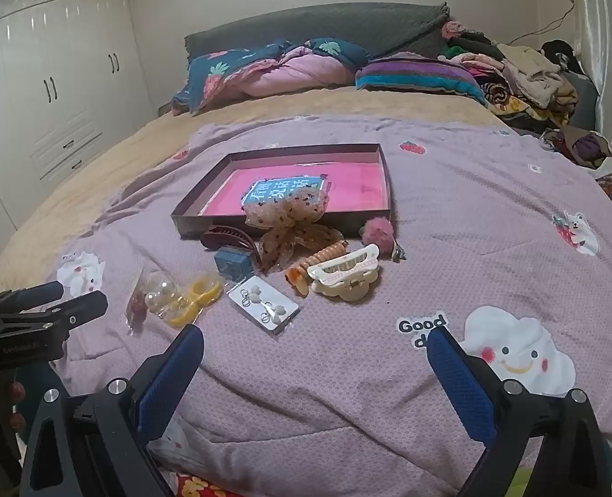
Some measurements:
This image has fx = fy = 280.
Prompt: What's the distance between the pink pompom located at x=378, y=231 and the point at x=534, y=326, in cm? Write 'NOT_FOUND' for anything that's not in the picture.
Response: 21 cm

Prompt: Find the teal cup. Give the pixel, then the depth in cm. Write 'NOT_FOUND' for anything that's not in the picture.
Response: NOT_FOUND

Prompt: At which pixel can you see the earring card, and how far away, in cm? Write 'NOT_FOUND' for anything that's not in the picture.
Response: x=264, y=307, 27 cm

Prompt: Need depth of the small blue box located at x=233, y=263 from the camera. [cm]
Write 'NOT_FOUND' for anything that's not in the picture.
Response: 30 cm

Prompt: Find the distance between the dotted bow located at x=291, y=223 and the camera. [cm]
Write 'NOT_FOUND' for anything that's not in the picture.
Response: 31 cm

